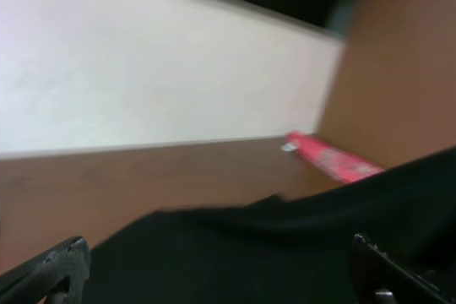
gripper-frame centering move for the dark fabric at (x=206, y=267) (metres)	left 0.014 / down 0.190
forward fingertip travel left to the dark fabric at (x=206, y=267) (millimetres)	158
